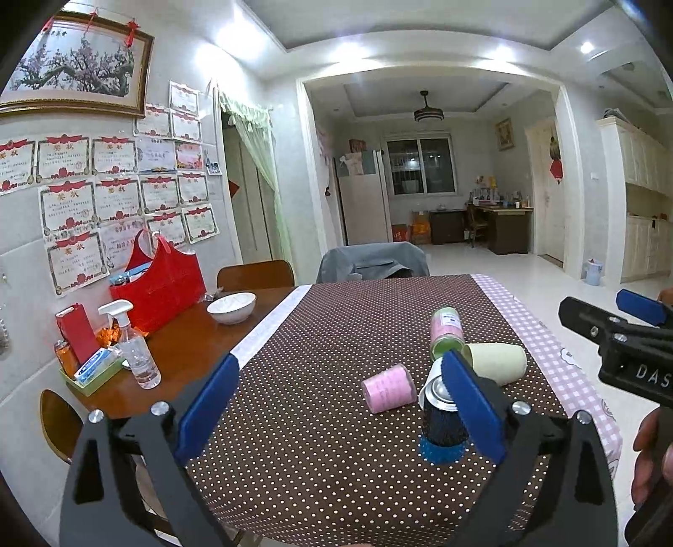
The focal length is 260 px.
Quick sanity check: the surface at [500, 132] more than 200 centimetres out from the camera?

yep

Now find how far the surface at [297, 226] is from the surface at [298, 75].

170.3 centimetres

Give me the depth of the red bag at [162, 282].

82.6 centimetres

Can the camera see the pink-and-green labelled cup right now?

yep

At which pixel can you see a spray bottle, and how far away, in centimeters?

[134, 353], 43.7 centimetres

